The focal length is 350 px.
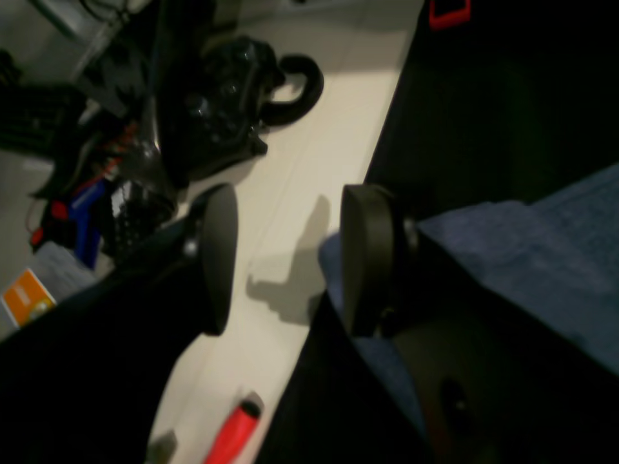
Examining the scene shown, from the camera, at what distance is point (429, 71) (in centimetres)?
25.6

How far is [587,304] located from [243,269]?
0.21 m

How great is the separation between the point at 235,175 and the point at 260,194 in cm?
4.5

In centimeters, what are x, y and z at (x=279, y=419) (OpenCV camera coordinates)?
(-1.8, 11.4, 21.1)

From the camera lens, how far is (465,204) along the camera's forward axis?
8.07 inches

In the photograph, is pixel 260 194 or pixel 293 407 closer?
pixel 293 407

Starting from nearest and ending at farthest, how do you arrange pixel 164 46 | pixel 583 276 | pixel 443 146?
pixel 583 276, pixel 443 146, pixel 164 46

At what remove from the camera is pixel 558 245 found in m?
0.17

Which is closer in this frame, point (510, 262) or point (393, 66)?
point (510, 262)

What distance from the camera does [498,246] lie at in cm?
17.7

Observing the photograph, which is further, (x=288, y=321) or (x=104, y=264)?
(x=104, y=264)

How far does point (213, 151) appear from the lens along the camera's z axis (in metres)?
0.30

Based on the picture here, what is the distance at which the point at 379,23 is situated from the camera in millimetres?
306

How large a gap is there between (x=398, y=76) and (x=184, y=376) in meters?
0.28

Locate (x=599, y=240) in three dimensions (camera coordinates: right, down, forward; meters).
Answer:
(0.135, 0.004, 0.167)

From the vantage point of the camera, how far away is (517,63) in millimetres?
224

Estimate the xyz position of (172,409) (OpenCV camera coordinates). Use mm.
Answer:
(-103, 133, 257)

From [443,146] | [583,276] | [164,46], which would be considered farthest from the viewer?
[164,46]

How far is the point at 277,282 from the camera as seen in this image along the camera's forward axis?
0.25 m

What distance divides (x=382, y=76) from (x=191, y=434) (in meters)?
0.30

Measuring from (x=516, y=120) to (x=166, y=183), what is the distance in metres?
0.27

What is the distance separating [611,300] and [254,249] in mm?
216

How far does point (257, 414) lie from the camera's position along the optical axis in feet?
0.71
